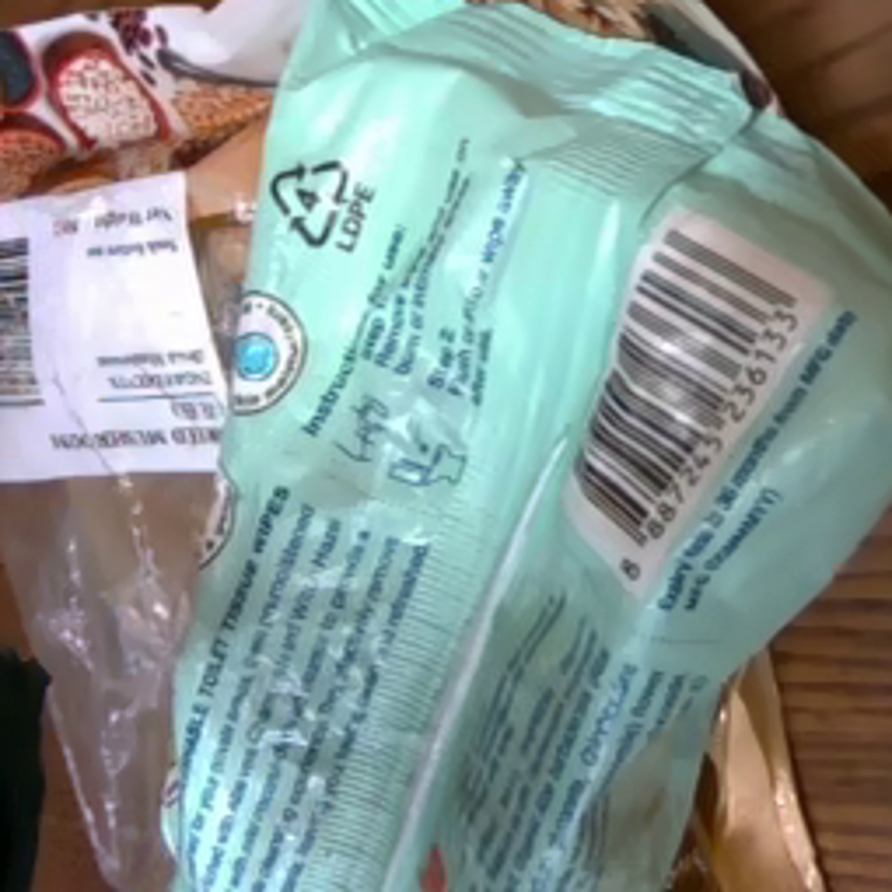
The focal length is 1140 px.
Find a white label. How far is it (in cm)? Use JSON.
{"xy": [89, 334], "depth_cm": 15.0}
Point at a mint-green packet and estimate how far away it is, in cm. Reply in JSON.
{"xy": [505, 439], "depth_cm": 11.0}
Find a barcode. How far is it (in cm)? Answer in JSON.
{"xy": [694, 369], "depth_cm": 9.4}
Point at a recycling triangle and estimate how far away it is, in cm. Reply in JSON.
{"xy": [320, 197], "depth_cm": 11.8}
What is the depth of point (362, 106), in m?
0.12
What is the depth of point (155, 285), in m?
0.14
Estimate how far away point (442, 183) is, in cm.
11.0
